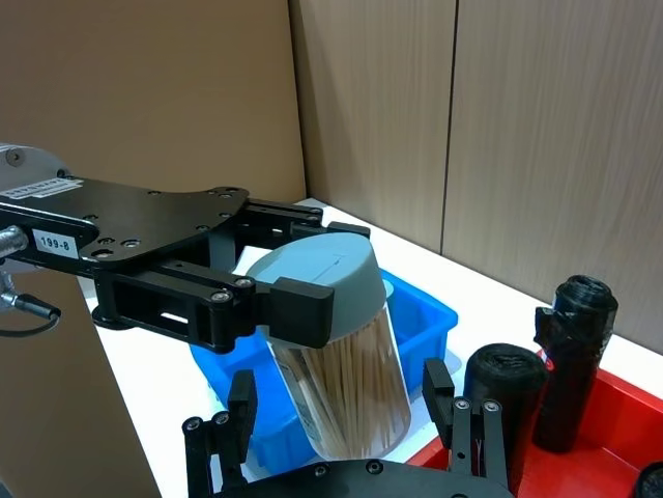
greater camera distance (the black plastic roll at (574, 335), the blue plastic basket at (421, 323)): blue plastic basket
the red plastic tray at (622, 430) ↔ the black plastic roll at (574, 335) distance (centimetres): 11.2
